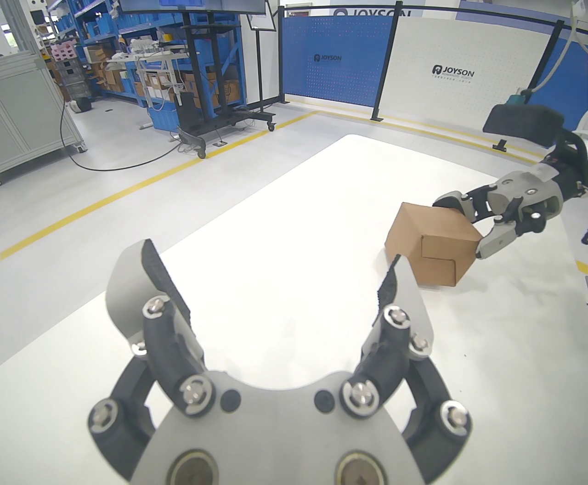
Query: Say the depth of pixel (427, 170).
Result: 0.57 metres.
Query: Camera-to-pixel (398, 124) range?
Result: 2.70 metres.
Query: Determine whether pixel (495, 157) or the carton at (432, 250) is closer to the camera.
Result: The carton at (432, 250).
Query: Guess how far pixel (468, 89) is from the lens.
Result: 2.10 metres.
Query: Give the depth of pixel (45, 176) relative to the camera.
Result: 1.76 metres.
Query: what is distance of pixel (456, 76) to the camera
Result: 2.09 metres.
Query: the depth at pixel (156, 340)?
Result: 0.07 metres.
